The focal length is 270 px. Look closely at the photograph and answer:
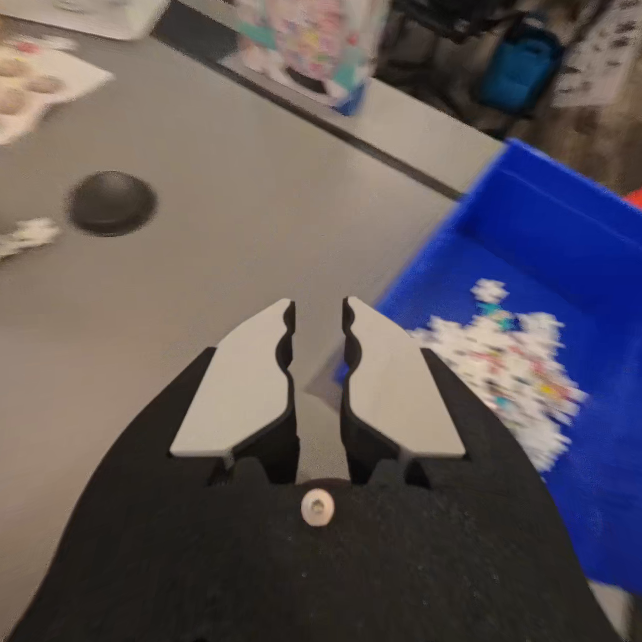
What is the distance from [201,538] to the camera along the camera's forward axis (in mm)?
45

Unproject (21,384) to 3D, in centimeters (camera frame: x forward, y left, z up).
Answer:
(22.6, 25.1, -5.3)

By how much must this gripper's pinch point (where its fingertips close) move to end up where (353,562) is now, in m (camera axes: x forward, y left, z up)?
(-0.101, -0.006, -0.048)

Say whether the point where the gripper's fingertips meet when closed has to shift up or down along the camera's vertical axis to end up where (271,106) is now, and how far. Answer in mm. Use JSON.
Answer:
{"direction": "up", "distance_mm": 313}

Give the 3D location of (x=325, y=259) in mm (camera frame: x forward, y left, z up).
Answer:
(312, -6, 71)

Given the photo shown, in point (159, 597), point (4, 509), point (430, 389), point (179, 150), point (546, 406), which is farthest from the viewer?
point (179, 150)

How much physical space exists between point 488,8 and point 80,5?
4.334ft

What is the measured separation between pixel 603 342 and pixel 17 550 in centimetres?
53.1

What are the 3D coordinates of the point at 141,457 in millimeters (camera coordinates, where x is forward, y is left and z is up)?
(60, 40, -31)

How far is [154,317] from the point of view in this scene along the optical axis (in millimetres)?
262

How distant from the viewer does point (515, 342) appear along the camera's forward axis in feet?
0.93

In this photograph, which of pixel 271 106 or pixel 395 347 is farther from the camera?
pixel 271 106

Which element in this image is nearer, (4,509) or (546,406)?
(4,509)

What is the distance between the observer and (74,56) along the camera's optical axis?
0.39 metres

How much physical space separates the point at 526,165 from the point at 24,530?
0.53 metres

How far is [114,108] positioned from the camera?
1.184ft

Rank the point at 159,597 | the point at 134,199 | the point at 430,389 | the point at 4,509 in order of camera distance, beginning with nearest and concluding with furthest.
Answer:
1. the point at 159,597
2. the point at 430,389
3. the point at 4,509
4. the point at 134,199

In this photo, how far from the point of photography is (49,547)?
18.9cm

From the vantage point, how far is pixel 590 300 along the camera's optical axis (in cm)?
32.2

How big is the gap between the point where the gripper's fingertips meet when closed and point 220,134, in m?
0.36

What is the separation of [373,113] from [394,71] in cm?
179.3

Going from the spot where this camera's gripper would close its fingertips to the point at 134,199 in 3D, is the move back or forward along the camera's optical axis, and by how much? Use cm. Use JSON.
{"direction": "forward", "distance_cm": 15.1}

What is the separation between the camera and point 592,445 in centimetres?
22.4

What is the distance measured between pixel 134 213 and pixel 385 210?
0.963 feet

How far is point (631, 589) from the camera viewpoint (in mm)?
156

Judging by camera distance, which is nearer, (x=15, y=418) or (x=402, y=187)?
(x=15, y=418)

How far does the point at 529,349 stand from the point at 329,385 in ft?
0.69
